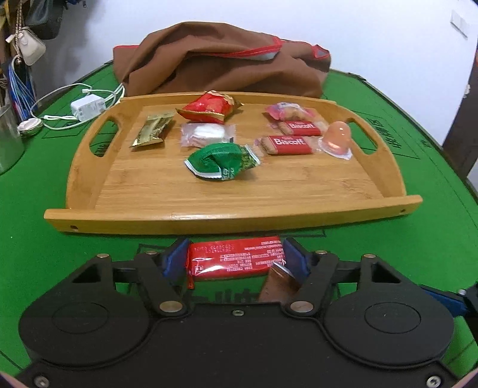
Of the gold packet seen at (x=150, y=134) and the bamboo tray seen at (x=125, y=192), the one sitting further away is the gold packet.
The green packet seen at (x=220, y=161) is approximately 34 millimetres in width.
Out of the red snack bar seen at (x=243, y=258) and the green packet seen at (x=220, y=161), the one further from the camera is the green packet.
